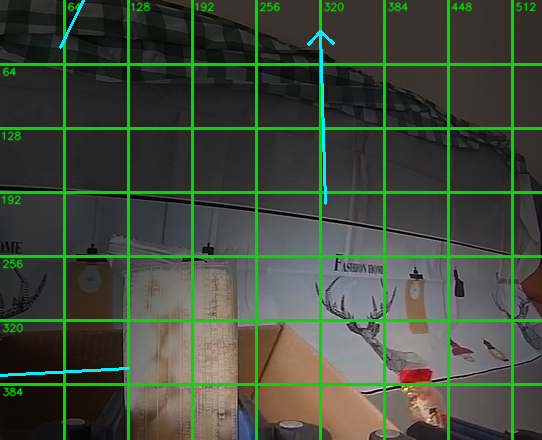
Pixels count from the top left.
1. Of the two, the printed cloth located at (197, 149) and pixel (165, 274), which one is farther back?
the printed cloth located at (197, 149)
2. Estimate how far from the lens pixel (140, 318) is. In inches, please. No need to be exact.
roughly 5 inches
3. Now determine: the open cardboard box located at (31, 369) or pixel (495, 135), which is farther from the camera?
pixel (495, 135)
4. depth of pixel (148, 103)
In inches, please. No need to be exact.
roughly 22 inches
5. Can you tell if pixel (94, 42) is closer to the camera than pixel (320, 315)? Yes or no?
yes
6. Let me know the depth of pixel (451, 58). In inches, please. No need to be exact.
roughly 41 inches
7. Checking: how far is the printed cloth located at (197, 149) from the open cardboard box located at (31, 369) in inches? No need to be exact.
roughly 15 inches
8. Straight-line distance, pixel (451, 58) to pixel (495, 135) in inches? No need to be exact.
roughly 9 inches
